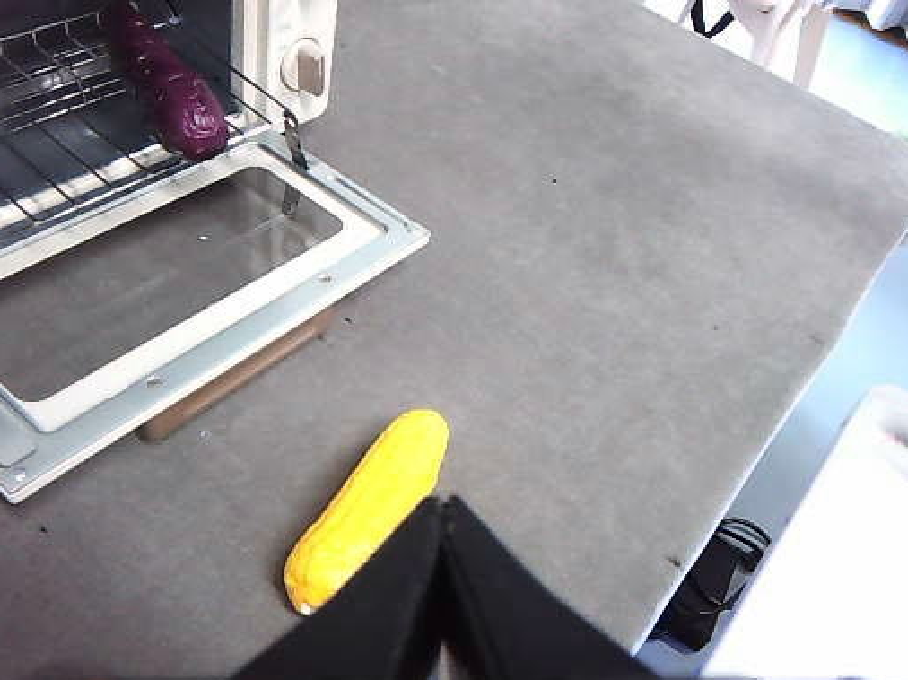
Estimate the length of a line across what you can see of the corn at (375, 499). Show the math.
True size ~ 12.6 cm
Edge pixels: (290, 598), (444, 419)
Size in pixels = sqrt((444 - 290)**2 + (598 - 419)**2) = 236 px
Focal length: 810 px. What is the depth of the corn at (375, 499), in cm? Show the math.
Distance from the camera = focal length * true size / size in pixels = 810 * 12.6 / 236 = 43.2 cm
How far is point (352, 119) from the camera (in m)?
0.682
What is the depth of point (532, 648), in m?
0.083
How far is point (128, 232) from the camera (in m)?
0.540
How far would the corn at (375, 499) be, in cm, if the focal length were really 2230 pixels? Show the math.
Distance from the camera = focal length * true size / size in pixels = 2230 * 12.6 / 236 = 119.1 cm
